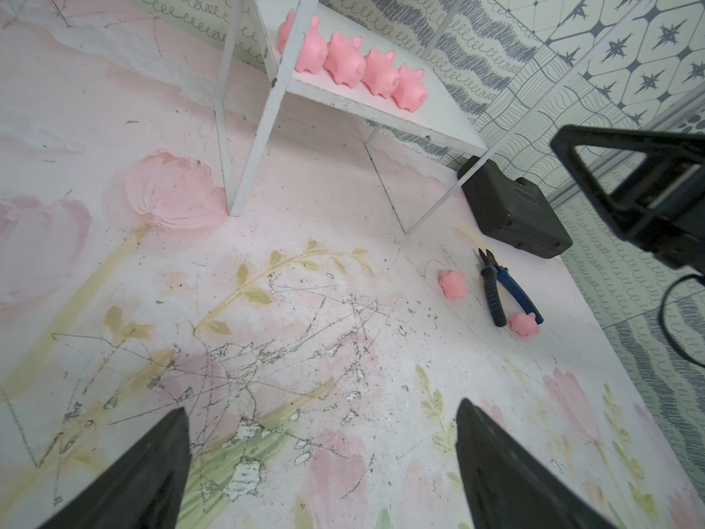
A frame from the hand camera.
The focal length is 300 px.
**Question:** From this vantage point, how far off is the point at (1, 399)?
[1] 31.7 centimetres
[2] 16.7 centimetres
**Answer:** 2

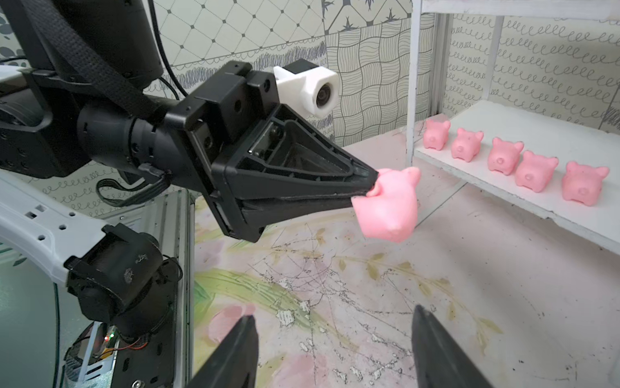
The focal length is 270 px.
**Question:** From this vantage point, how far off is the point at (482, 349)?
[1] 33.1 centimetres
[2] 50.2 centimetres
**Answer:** 1

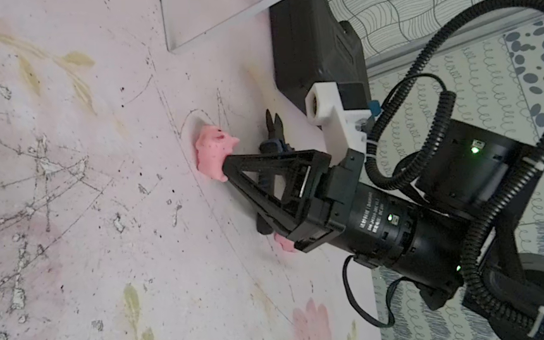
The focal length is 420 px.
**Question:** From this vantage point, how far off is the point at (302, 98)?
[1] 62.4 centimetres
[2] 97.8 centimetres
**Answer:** 1

